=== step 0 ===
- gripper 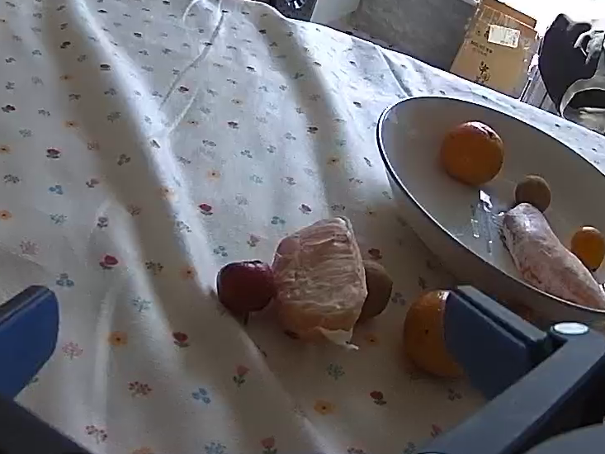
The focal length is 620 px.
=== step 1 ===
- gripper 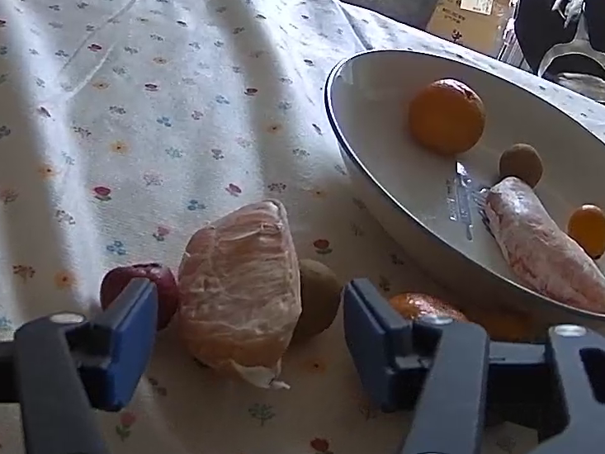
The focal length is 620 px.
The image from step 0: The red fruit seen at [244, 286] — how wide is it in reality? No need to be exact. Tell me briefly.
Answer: Approximately 25 mm.
